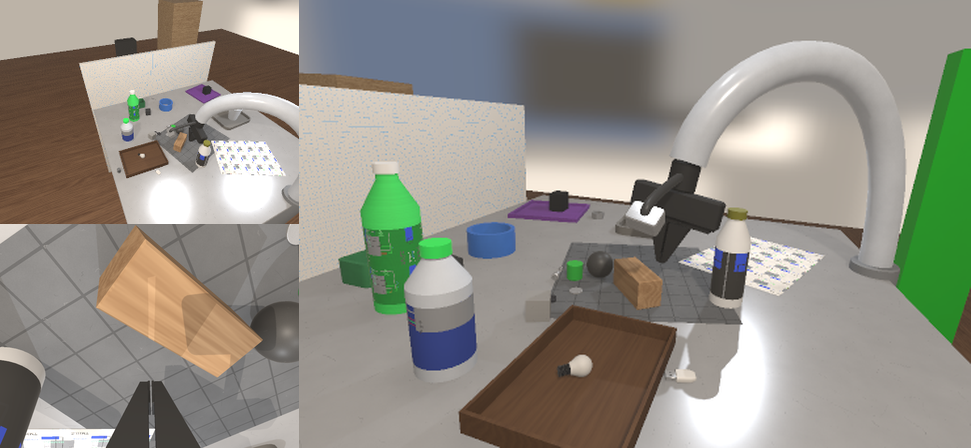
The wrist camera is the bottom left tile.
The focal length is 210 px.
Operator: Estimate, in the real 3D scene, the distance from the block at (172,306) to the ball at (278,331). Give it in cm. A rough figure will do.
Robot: 9
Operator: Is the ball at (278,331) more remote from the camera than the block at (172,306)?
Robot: yes
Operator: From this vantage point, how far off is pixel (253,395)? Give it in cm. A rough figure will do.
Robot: 25
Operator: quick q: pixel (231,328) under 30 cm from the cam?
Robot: yes
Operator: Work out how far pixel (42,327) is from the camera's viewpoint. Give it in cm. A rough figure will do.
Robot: 16
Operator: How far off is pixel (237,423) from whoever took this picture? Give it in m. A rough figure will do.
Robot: 0.28
